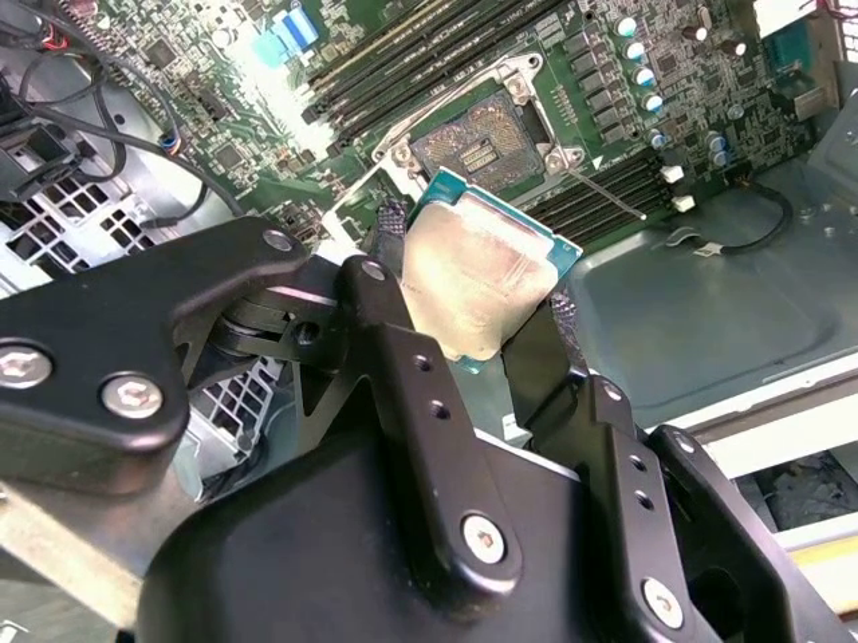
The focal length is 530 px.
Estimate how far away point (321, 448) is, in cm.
7.4
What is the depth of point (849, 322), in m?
0.205
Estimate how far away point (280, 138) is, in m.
0.294
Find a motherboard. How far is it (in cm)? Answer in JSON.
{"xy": [326, 107], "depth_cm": 27.6}
